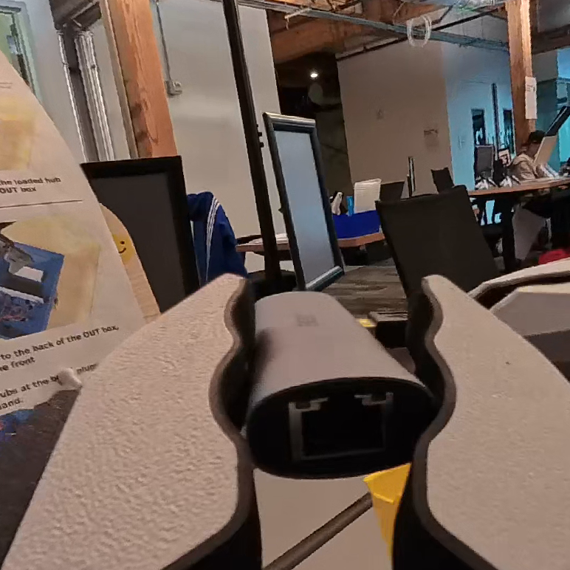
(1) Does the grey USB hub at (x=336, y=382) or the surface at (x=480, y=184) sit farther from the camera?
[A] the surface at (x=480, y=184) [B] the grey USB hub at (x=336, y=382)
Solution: [A]
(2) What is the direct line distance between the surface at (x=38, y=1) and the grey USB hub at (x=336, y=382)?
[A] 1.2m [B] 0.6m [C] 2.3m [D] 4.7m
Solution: [D]
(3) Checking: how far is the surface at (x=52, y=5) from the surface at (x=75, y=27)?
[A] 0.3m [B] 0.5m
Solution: [A]
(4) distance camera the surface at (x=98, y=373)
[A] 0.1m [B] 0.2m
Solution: [A]
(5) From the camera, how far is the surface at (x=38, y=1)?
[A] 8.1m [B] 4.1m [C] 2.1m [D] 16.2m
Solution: [B]
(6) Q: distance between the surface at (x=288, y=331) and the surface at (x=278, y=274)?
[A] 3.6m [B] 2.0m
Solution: [B]
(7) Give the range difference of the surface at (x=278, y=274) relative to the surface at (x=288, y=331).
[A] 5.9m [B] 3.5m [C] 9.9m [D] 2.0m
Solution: [D]
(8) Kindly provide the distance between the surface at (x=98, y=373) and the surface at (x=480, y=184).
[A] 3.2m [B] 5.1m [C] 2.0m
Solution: [B]
